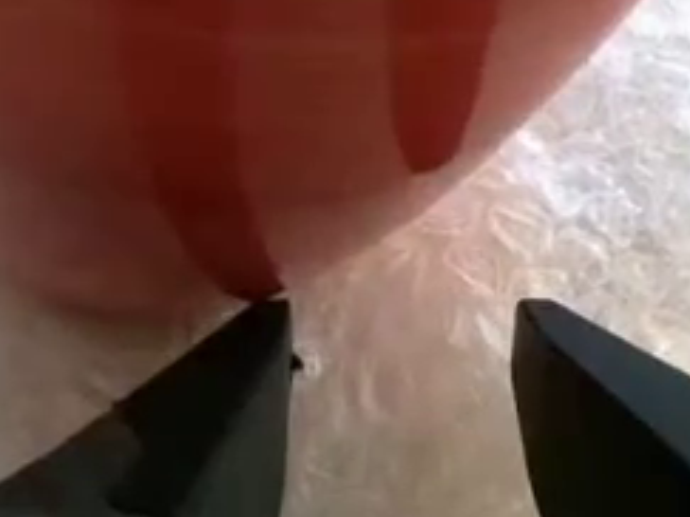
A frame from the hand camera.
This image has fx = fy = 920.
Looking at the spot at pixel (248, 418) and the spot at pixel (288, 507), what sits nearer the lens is the spot at pixel (248, 418).
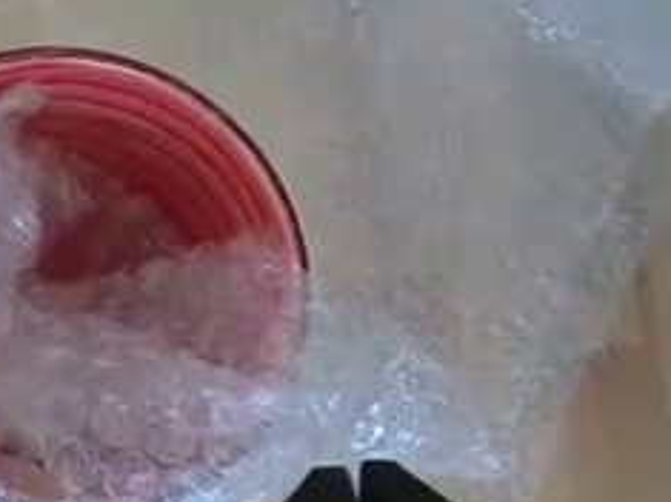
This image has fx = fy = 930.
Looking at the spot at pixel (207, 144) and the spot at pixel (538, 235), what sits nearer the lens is the spot at pixel (207, 144).
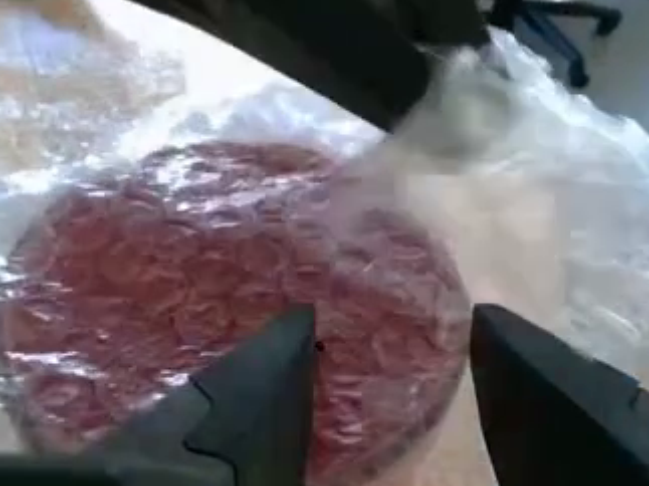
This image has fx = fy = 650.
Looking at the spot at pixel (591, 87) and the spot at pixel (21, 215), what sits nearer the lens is the spot at pixel (21, 215).
